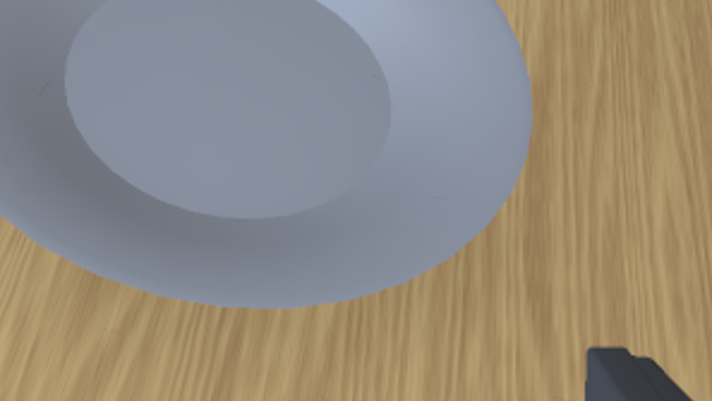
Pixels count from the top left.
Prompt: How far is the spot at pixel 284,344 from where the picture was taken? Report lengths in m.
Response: Approximately 0.225 m.

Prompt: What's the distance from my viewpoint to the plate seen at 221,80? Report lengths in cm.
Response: Somewhere near 26.0 cm.

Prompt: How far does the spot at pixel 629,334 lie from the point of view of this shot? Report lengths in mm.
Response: Its depth is about 248 mm.

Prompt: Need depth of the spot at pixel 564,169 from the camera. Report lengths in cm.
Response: Roughly 27.5 cm from the viewpoint.

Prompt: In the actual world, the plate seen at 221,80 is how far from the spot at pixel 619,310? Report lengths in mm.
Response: Looks like 115 mm.

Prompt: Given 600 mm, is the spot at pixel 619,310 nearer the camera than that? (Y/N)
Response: Y

